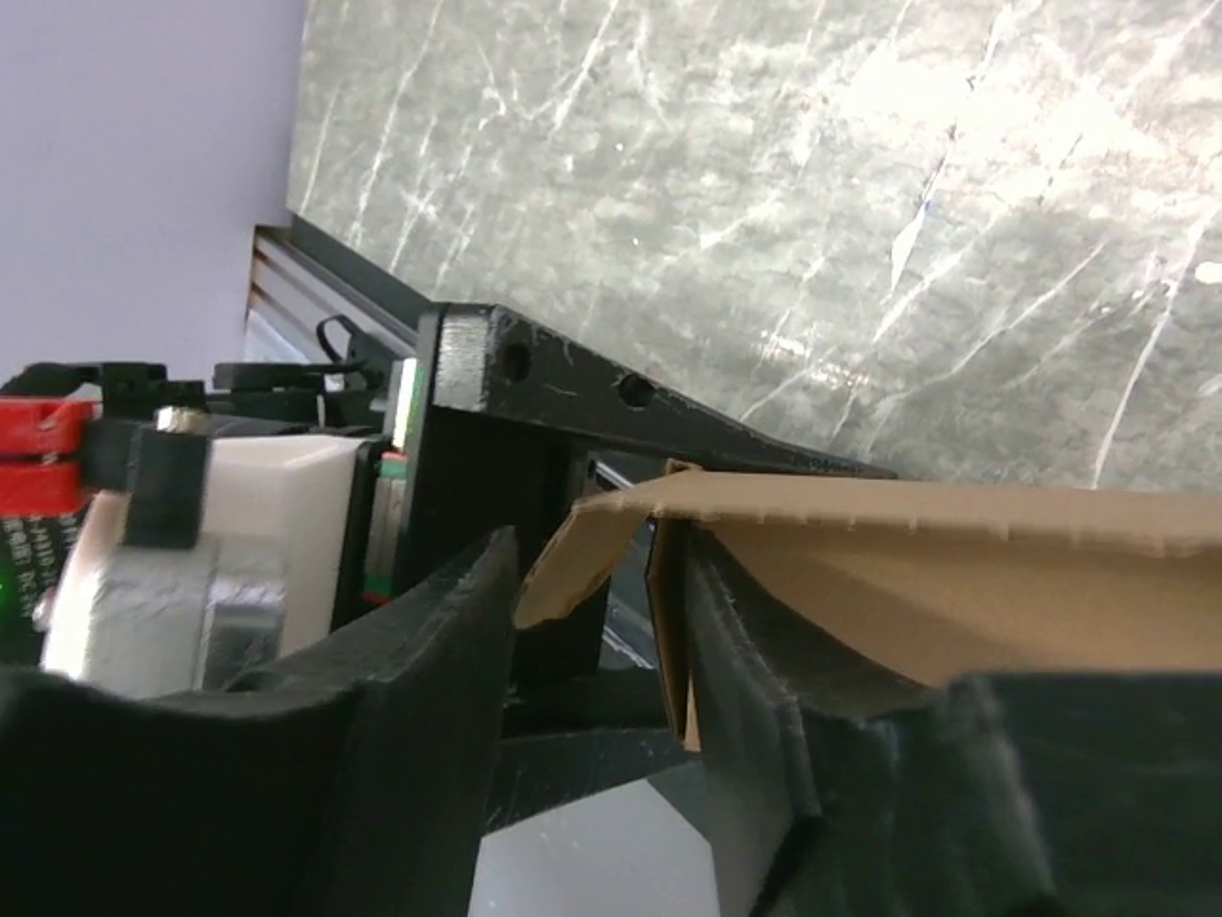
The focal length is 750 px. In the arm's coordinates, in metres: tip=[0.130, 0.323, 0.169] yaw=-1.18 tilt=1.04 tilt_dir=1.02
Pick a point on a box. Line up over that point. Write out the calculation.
Box: pixel (944, 581)
Where the gripper would land: (598, 547)
Offset right in the picture ≈ 0.054 m
Offset up in the picture ≈ -0.004 m
Picture right, in the arm's axes = (cos(yaw), sin(yaw)) = (cos(-1.18), sin(-1.18)) = (0.381, -0.925)
Picture up, in the arm's axes = (-sin(yaw), cos(yaw)) = (0.925, 0.381)
Move = offset right * picture right + offset up * picture up = 0.054 * (0.381, -0.925) + (-0.004) * (0.925, 0.381) = (0.017, -0.051) m
Goal = tip + move = (0.130, 0.323) + (0.017, -0.051) = (0.147, 0.272) m
Length of the move = sqrt(0.017^2 + (-0.051)^2) = 0.054 m
Lined up already (within 0.02 m)? 0.054 >= 0.02, so no
